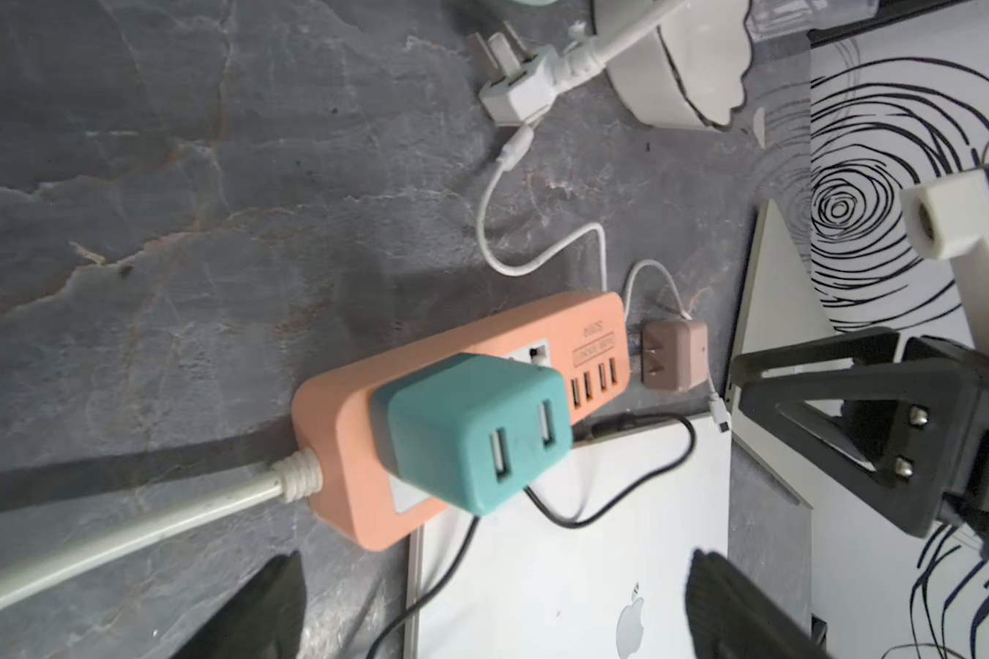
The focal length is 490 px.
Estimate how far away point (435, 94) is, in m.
0.204
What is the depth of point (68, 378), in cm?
12.4
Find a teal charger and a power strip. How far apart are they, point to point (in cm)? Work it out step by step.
Teal charger: at (471, 422), depth ≈ 11.9 cm
Power strip: at (564, 333), depth ≈ 21.5 cm
Gap across the image ≈ 3.9 cm
Depth gap = 21.5 − 11.9 = 9.6 cm
Straight-line distance = √(gap across the image² + depth gap²) = √(3.9² + 9.6²) = 10.4 cm
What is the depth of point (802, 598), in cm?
58.8
